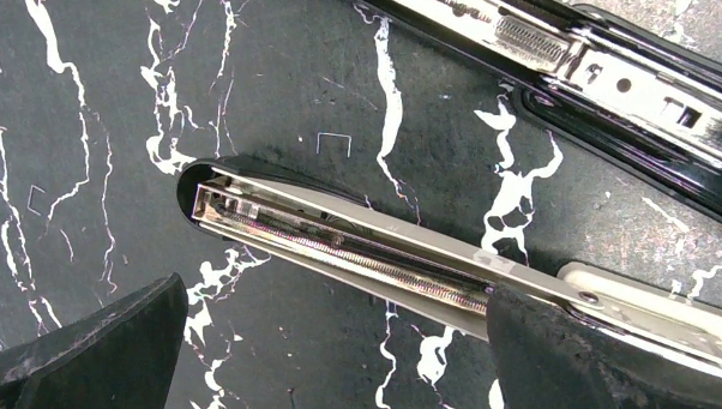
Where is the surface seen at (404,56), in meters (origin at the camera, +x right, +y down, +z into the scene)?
(0.015, -0.051, 0.181)

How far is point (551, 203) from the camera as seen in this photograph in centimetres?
18.0

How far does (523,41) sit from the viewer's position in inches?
5.86

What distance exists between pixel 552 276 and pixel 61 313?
0.743ft

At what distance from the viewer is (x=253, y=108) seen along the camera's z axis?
0.654 ft

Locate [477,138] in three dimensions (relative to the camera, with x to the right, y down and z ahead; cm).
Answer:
(4.0, -2.3, 18.1)

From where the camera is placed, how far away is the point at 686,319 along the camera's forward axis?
0.555 ft

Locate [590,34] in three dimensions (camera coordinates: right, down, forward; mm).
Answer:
(62, -46, 143)

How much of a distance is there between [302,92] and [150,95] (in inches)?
2.60

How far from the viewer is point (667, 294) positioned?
0.174 m

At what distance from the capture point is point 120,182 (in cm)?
22.2

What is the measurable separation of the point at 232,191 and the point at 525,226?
4.09 inches

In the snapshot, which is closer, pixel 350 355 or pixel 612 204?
pixel 612 204

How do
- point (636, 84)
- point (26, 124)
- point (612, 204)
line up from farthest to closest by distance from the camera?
point (26, 124) > point (612, 204) > point (636, 84)

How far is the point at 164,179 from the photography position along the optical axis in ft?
0.709

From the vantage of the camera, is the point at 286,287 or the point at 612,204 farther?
the point at 286,287

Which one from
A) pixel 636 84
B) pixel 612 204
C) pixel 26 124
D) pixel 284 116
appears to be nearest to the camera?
pixel 636 84

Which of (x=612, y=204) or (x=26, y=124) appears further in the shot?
(x=26, y=124)

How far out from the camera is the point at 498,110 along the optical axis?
17.8 cm

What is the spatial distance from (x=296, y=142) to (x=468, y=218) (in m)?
0.070

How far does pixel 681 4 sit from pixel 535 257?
89mm

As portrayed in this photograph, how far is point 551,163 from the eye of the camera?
17.7 centimetres

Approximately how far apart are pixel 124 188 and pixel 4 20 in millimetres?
88
